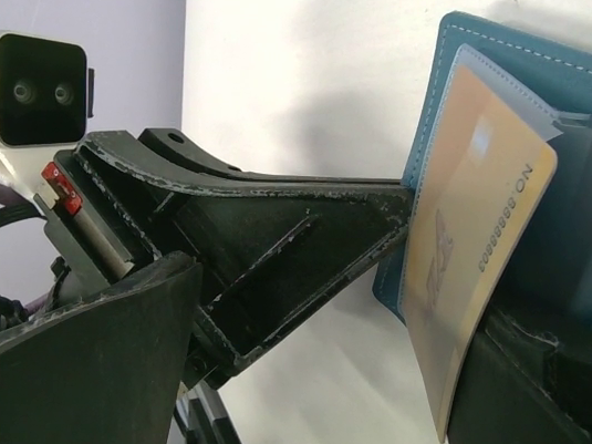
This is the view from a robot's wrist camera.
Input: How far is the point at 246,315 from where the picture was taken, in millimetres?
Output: 171 millimetres.
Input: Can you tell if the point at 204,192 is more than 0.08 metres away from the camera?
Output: Yes.
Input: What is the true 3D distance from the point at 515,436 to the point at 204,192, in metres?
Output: 0.117 metres.
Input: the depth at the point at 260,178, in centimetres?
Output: 17.4 centimetres.
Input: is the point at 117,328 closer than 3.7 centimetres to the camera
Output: No.
